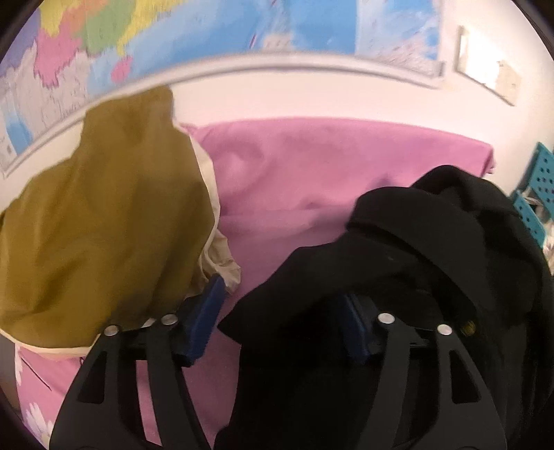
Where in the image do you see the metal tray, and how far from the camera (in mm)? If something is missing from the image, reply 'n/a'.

n/a

